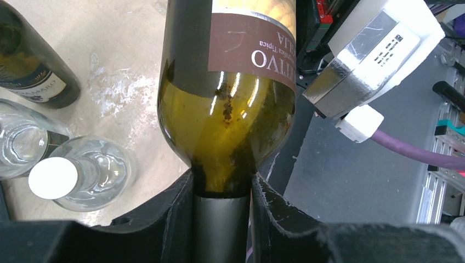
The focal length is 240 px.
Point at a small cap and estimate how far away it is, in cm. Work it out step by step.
Pixel: (54, 172)
Endpoints: (53, 157), (53, 199)
Apparent span = 199 - 157 = 42 px
Physical span: about 3.2 cm
Distance from the camera = focal length * physical span / apparent span = 240 * 3.2 / 42 = 18.3 cm
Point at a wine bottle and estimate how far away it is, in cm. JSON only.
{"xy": [226, 95], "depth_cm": 10.9}
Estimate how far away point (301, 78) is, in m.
0.546
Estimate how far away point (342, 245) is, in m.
0.032
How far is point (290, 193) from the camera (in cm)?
50.5
